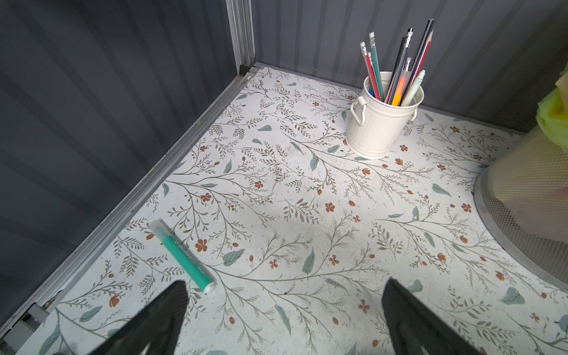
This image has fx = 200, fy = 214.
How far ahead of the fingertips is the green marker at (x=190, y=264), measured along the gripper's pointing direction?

128 mm

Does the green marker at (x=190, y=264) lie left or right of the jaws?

left

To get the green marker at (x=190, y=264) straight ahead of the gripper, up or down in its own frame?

down

